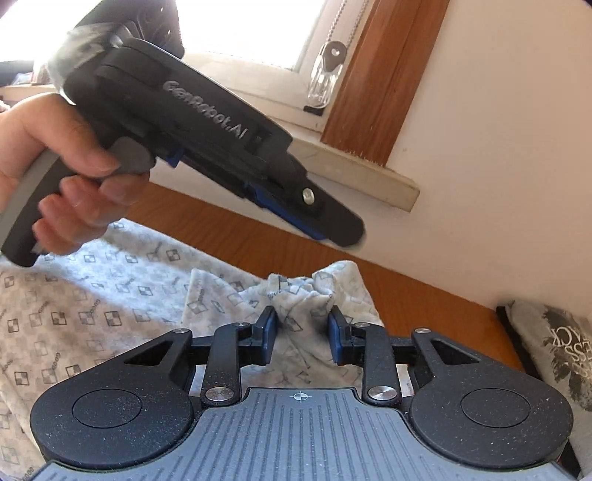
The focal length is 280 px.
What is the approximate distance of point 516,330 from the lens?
0.882ft

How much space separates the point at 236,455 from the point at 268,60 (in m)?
0.397

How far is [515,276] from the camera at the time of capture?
0.335 metres

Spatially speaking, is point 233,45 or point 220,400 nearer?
point 220,400

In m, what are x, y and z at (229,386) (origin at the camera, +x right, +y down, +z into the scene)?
(-0.018, 0.034, 0.062)

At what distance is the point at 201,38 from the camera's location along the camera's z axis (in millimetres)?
293

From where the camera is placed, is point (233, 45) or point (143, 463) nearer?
point (143, 463)

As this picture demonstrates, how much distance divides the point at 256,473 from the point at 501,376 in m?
0.065

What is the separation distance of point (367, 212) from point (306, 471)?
1.003 ft

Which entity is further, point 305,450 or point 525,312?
point 525,312

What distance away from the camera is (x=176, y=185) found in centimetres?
31.9

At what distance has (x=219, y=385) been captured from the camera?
6.1cm

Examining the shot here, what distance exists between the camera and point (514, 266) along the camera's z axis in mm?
330

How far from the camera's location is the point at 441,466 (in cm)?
3.4

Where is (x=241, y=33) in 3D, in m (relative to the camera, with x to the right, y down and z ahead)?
(-0.084, -0.303, 0.289)

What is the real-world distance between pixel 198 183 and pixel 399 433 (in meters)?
0.330

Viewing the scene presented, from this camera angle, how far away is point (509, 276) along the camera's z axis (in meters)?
0.338

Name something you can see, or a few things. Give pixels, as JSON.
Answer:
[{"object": "patterned cloth", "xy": [111, 296]}]
